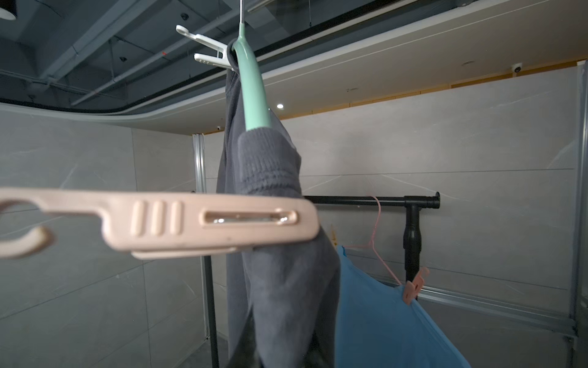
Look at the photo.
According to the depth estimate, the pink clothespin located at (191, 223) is 57 millimetres from the camera.
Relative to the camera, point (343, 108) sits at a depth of 645 millimetres.
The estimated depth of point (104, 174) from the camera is 699 millimetres.
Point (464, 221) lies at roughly 526 millimetres from the camera.
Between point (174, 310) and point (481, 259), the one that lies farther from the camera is point (174, 310).
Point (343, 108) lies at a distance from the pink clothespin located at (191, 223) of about 668 millimetres.
